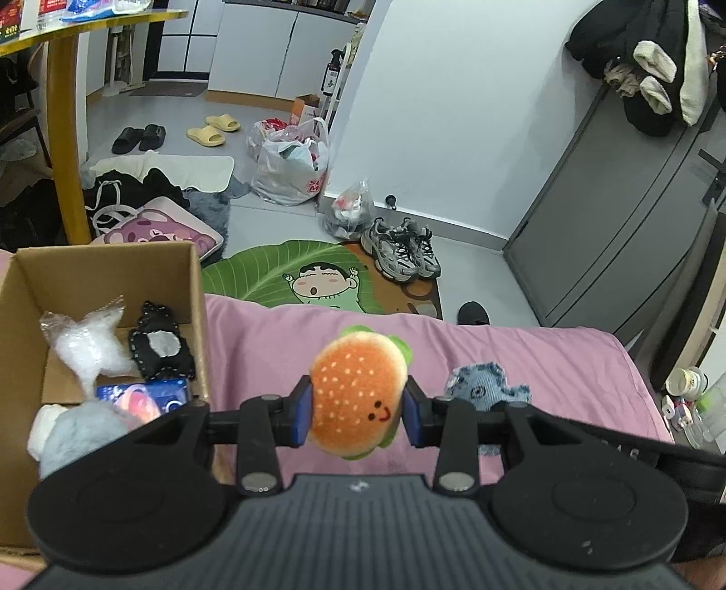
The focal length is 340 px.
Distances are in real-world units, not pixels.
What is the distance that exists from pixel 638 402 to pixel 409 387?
508 millimetres

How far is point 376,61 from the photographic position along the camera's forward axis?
0.874m

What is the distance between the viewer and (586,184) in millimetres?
1054

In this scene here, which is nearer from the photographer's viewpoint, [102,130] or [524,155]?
[524,155]

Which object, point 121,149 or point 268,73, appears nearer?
point 121,149

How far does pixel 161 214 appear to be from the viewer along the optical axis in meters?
0.856

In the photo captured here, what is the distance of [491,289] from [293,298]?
0.816 metres

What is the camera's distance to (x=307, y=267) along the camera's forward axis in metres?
1.052

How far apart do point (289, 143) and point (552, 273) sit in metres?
1.149

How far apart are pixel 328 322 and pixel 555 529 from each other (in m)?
0.297

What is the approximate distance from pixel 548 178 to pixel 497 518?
1.571m

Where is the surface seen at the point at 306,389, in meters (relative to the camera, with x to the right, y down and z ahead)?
(-0.019, 0.032, 0.123)

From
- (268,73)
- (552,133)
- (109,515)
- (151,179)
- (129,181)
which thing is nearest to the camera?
(109,515)

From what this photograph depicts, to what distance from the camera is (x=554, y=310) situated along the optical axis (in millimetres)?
1209

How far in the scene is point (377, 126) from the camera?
1.058m

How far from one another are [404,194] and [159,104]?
5.764 ft

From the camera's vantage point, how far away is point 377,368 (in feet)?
0.425

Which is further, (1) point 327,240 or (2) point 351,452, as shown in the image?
(1) point 327,240

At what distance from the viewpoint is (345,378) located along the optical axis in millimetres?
128

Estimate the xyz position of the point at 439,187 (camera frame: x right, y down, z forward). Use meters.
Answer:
(0.330, -0.466, 1.269)

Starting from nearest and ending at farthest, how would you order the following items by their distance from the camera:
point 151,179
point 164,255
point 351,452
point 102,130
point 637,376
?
point 351,452, point 164,255, point 637,376, point 151,179, point 102,130

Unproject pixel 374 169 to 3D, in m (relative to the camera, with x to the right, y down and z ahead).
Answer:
(0.066, -0.500, 1.190)

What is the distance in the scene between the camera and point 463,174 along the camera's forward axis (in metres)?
1.228
